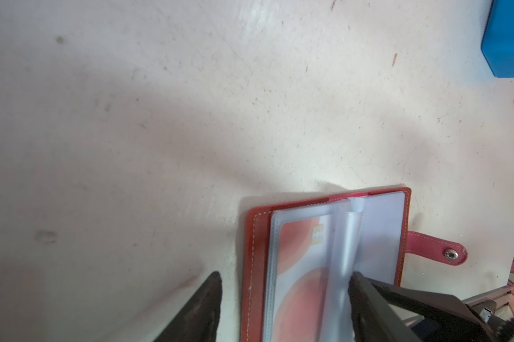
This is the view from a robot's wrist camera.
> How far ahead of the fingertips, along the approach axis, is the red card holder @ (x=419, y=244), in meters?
About 0.084 m.
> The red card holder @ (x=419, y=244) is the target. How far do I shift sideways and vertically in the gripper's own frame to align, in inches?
5.0 in right and 2.5 in down.
